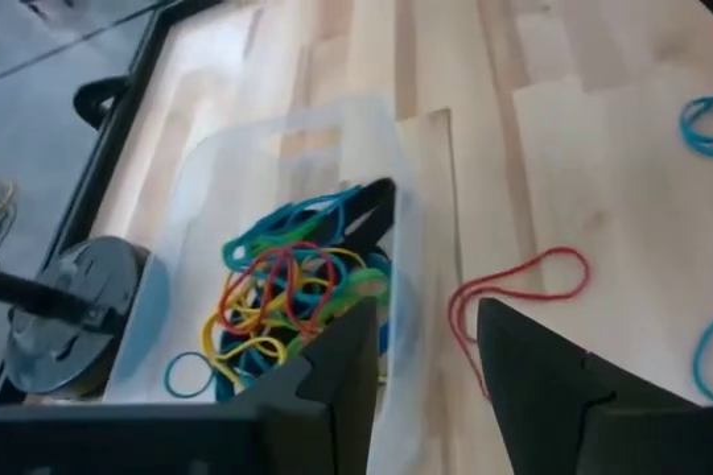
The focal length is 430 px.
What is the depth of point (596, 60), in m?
0.28
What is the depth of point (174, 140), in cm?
42.8
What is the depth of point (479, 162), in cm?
27.9
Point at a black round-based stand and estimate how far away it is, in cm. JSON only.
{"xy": [65, 334], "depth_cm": 30.8}
